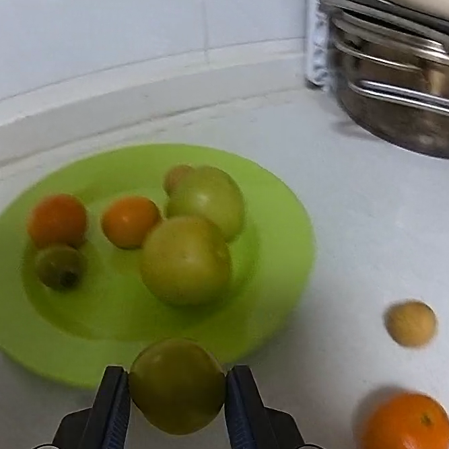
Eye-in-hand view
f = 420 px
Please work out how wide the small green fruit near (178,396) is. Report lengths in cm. Roughly 2.7 cm.
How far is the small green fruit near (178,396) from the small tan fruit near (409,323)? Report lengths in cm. Roughly 15.1 cm.
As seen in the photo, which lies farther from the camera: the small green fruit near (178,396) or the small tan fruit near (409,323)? The small tan fruit.
